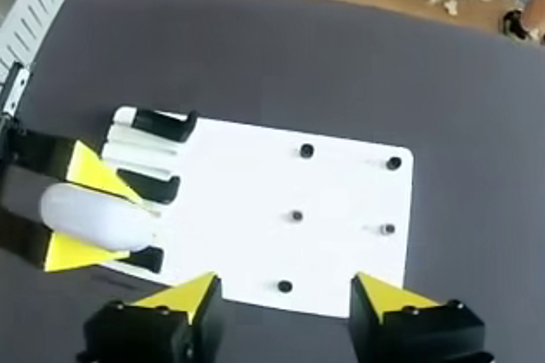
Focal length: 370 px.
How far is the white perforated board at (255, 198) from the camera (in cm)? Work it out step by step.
Physical size ≈ 15.7 cm
Edges: (240, 301), (266, 128)
Apparent size = sqrt((266 - 240)^2 + (301 - 128)^2) = 175 px
Depth = focal length * physical size / apparent size = 370 * 15.7 / 175 = 33.2 cm
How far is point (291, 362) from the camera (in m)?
0.272
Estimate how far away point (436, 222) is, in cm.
31.7
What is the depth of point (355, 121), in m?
0.352
